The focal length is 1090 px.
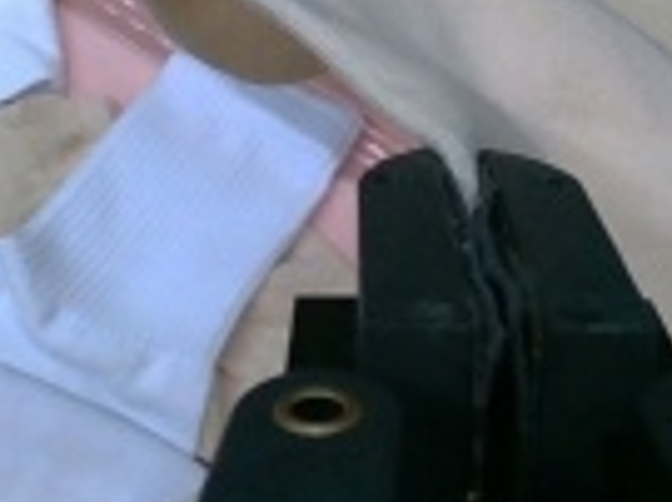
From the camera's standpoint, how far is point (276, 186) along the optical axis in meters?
0.34

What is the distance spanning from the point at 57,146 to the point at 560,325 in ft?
0.96

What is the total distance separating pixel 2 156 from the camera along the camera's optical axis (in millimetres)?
347

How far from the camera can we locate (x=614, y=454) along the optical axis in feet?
0.25

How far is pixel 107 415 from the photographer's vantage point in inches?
12.52

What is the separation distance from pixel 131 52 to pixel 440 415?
31.6 centimetres

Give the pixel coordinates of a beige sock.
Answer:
(485, 52)

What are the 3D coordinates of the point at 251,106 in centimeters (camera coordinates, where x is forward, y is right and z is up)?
(35.2, -2.7, 4.8)

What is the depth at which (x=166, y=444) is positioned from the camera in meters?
0.32

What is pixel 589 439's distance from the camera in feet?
0.25

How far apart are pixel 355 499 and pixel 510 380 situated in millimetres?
22

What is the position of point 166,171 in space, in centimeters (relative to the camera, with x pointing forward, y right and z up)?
(34.2, -5.3, 2.6)

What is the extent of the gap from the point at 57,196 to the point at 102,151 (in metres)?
0.02

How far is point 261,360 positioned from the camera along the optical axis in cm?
31.9

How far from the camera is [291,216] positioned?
34.0 centimetres
